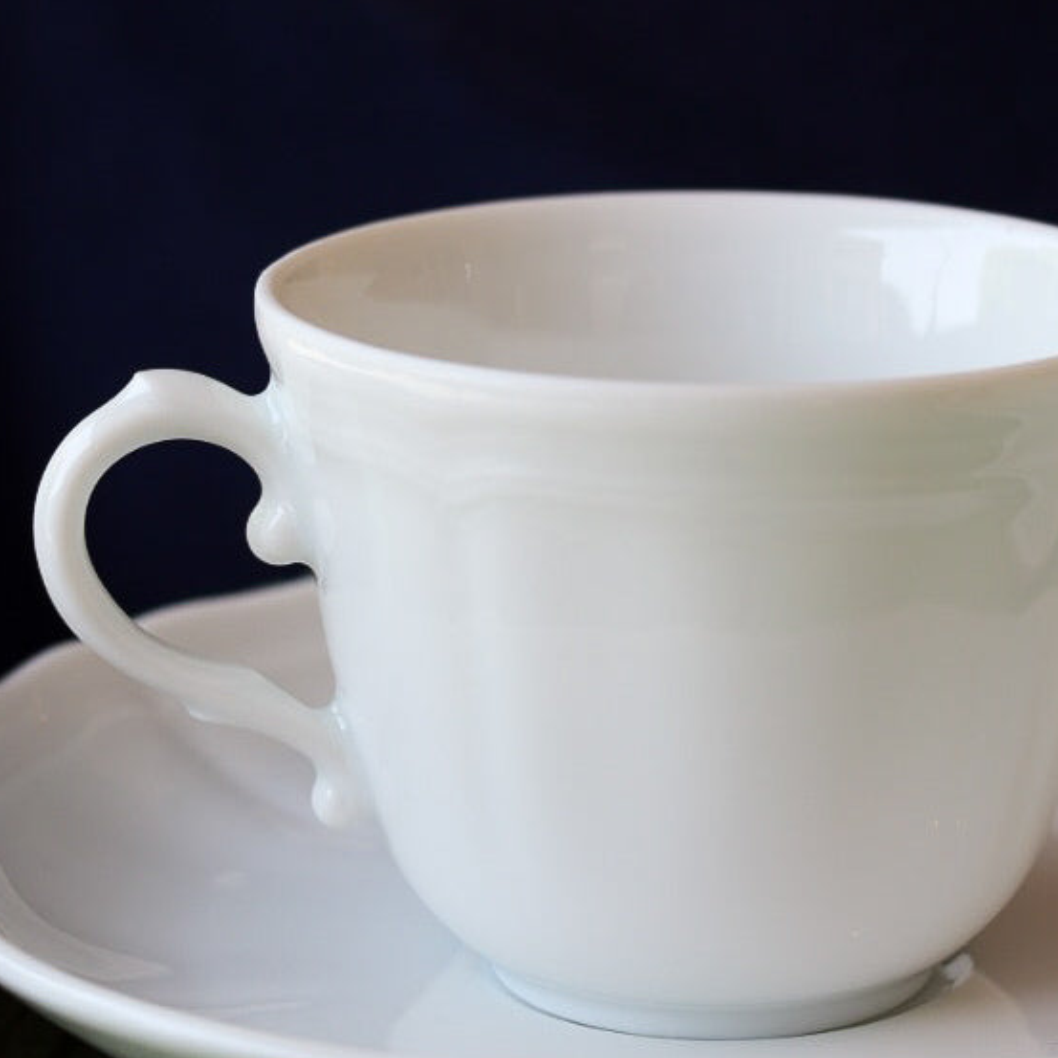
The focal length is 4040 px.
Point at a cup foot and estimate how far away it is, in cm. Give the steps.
Pixel: (718, 1016)
Edges: (511, 995), (925, 986)
Size in the image = √((925 − 511)² + (995 − 986)²) = 414 px
Physical size ≈ 3.7 cm
Distance from the camera = focal length × physical size ÷ size in the image = 4040 × 3.7 ÷ 414 = 36.1 cm
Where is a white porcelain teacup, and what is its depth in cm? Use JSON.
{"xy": [680, 573], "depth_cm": 33.2}
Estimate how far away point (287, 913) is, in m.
0.380
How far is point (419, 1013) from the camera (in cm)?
36.1
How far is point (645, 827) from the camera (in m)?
0.344
